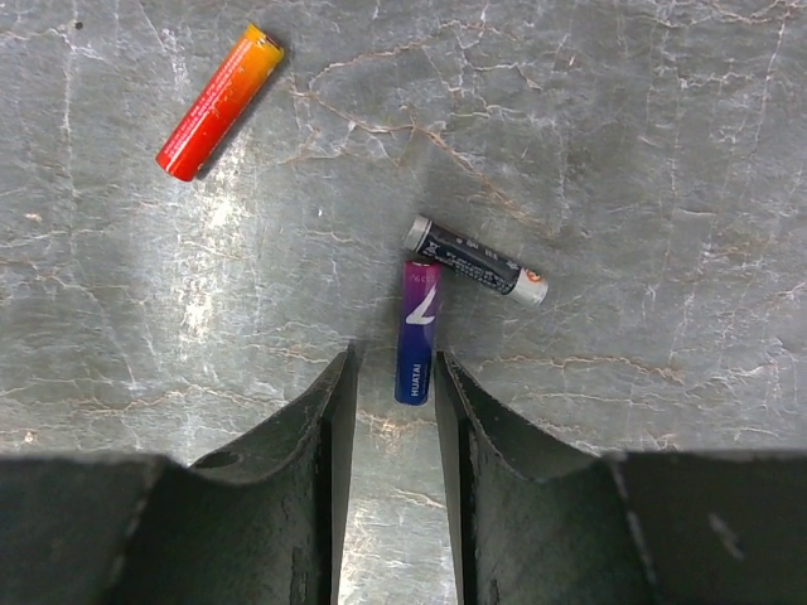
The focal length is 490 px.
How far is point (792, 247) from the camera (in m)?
0.144
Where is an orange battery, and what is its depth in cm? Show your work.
Position in the image: (256, 56)
Opposite edges: (171, 175), (268, 38)
Size in pixels = √((268 − 171)² + (175 − 38)²) = 168 px
Real size ≈ 4.3 cm
Depth = focal length × real size / size in pixels = 490 × 4.3 / 168 = 12.5 cm
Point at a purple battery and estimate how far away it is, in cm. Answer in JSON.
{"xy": [421, 276], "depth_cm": 13.7}
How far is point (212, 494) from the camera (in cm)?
4.1
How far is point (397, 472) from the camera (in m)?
0.164
